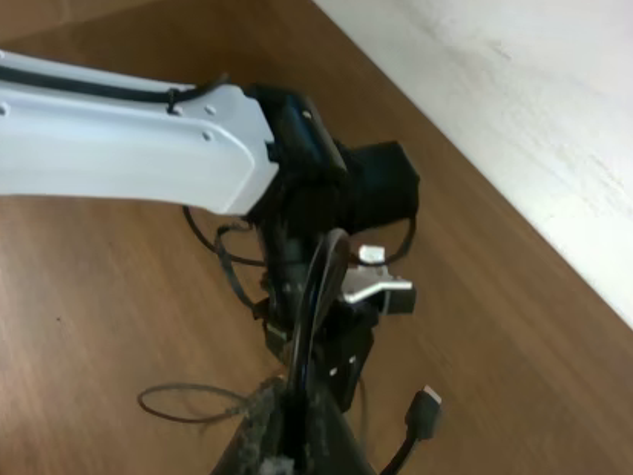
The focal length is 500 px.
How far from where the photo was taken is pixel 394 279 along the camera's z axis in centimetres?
45.2

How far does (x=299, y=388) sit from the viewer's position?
90mm

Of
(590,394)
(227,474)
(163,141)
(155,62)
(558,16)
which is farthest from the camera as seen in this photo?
(155,62)

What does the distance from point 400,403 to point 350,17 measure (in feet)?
2.12

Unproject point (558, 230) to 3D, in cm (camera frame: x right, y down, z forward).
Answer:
(32.7, -1.0, 68.1)

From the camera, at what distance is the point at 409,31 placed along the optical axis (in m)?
0.76

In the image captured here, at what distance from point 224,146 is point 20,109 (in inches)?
3.74

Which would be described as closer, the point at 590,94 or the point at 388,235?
the point at 590,94

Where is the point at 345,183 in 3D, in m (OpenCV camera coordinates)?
(0.018, -0.035, 0.316)

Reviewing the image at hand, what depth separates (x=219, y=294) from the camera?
0.61 m

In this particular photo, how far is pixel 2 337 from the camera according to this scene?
0.55 m

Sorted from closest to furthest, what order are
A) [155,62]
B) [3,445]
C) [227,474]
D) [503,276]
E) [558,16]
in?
[227,474] → [3,445] → [558,16] → [503,276] → [155,62]

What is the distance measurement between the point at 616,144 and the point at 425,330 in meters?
0.30

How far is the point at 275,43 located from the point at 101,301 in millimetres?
532

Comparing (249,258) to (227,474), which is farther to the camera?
(249,258)

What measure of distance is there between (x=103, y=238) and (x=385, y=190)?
0.41 metres

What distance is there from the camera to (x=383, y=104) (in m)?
0.81

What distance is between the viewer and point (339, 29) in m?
0.90

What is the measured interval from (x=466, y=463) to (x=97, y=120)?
1.664 feet

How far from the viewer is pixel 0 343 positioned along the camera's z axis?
543 mm

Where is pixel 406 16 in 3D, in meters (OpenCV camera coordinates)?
(0.137, -0.336, 0.747)

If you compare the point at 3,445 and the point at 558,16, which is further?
the point at 558,16

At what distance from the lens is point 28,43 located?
791 millimetres
